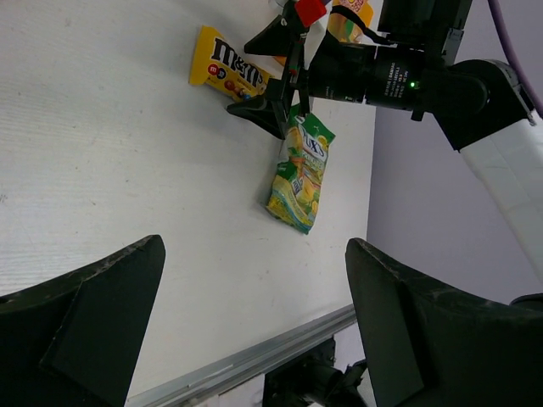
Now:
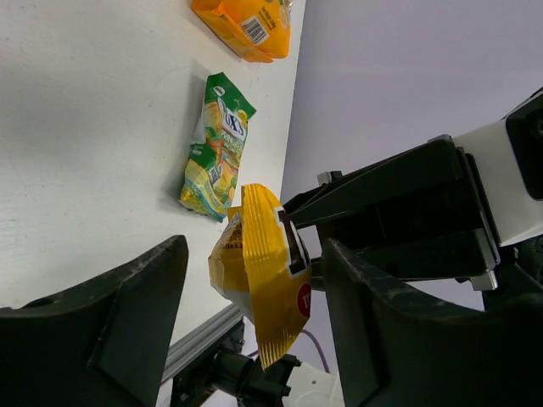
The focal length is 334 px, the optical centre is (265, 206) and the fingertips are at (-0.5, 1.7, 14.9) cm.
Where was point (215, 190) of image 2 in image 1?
[298, 200]
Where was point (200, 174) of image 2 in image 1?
[284, 185]
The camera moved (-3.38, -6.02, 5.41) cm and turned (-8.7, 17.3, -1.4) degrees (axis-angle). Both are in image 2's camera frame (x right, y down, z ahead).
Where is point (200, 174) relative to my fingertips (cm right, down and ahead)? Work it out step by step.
Same point in image 1: (284, 185)
Lens distortion: small
Corrected for the turn = (284, 185) rotated by (8.7, -17.3, 1.4) degrees = (182, 131)
Parallax in y = 131 − 174 = -43 px
Pixels from centre = 131 − 206 = -75 px
Depth = (focal length × move down − pixels from centre × move ahead) / parallax = (334 × (-6.02) − (-75) × 5.41) / (-43) = (-2010.68 − (-405.75)) / (-43) = -1604.93 / (-43) = 37.3 cm
Right of the camera = (x − centre x) × depth / focal length = (200 − 265) × 37.3 / 334 = -7.3 cm
Down from the camera = (y − centre y) × depth / focal length = (174 − 206) × 37.3 / 334 = -3.6 cm
Offset = (right, down, depth) − fingertips = (-7.3, -3.6, 37.3) − (-0.5, 1.7, 14.9) = (-6.8, -5.3, 22.4) cm
If I closed now, would that point be between the fingertips? no
